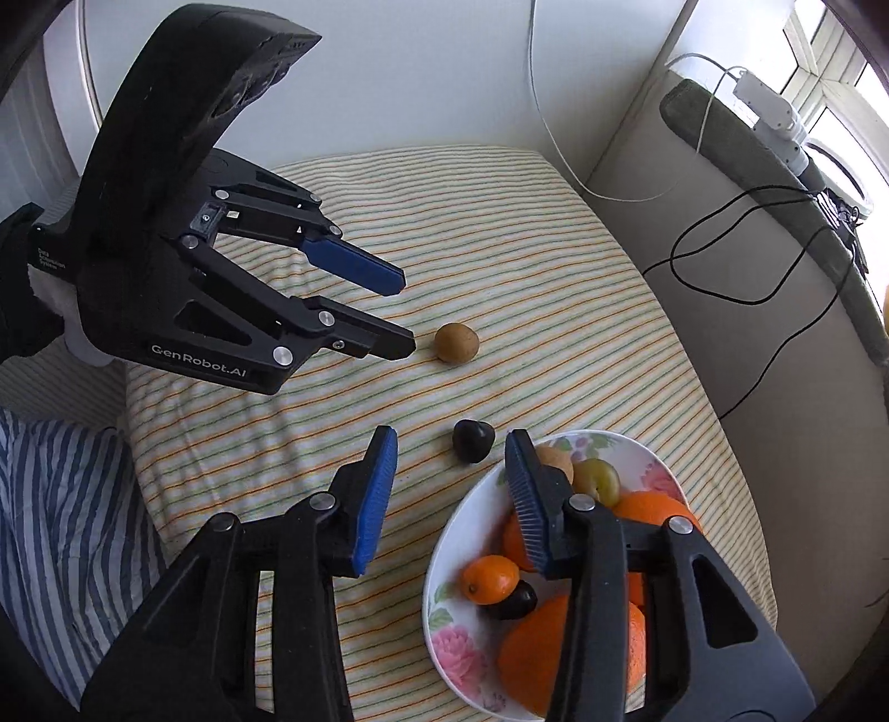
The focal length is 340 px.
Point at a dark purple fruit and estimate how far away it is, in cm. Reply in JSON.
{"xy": [473, 437], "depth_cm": 17.6}
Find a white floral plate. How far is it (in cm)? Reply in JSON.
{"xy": [464, 637], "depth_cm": 11.9}
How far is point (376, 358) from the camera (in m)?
0.20
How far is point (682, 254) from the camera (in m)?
0.34
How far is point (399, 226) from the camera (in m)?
0.26
